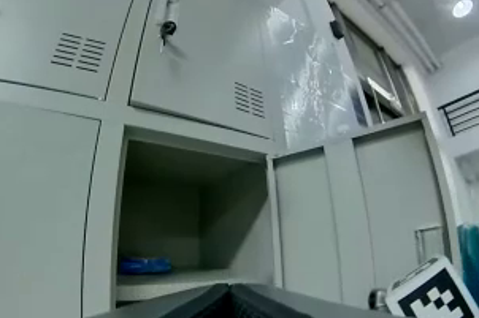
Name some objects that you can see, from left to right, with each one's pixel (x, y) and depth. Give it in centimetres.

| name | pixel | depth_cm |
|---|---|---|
| blue folded item | [126, 266] | 40.9 |
| gray metal locker | [357, 214] | 30.1 |

